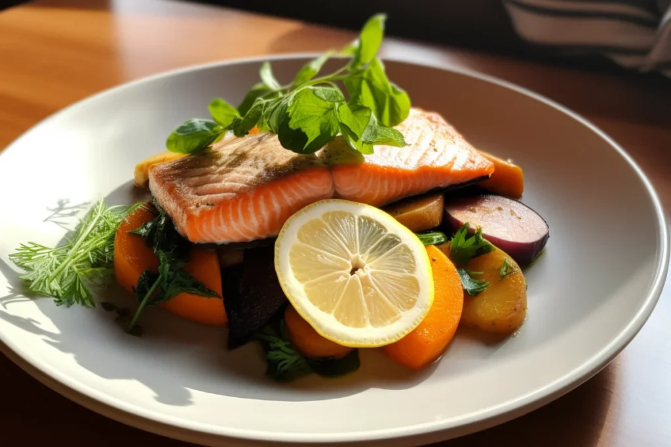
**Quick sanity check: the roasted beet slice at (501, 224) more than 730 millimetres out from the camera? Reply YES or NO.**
NO

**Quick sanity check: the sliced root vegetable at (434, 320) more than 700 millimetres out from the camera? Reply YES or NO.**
NO

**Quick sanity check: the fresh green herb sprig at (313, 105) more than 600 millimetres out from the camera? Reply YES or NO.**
NO

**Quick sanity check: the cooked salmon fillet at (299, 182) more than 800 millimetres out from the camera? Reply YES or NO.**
NO

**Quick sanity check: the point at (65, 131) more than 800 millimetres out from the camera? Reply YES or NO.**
NO

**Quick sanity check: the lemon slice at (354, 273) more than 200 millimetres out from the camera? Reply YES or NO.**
YES

